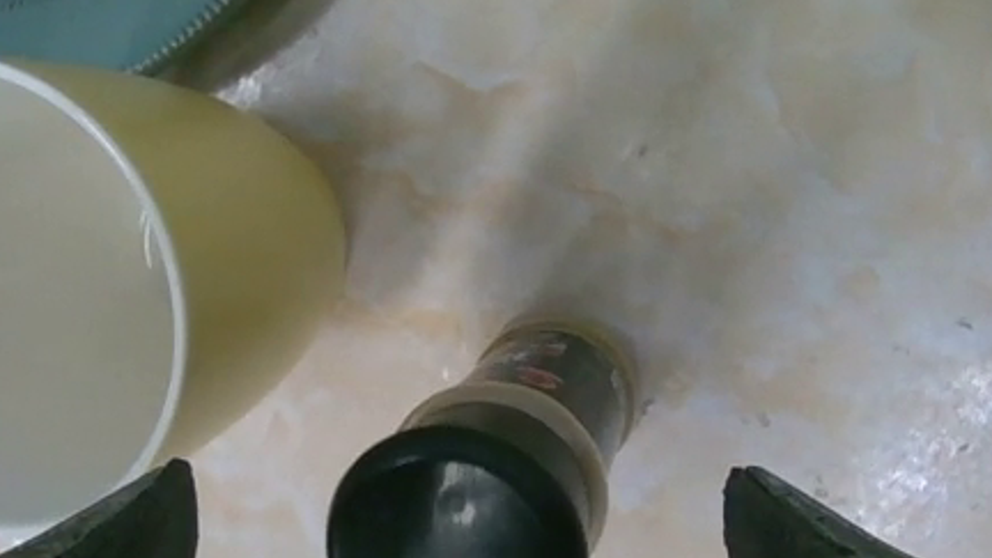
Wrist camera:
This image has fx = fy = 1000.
Would the yellow cup mostly fit inside a crop of the image's left half?
Yes.

If this photo were flipped left to right, which half would the yellow cup appear in, left or right?
Right.

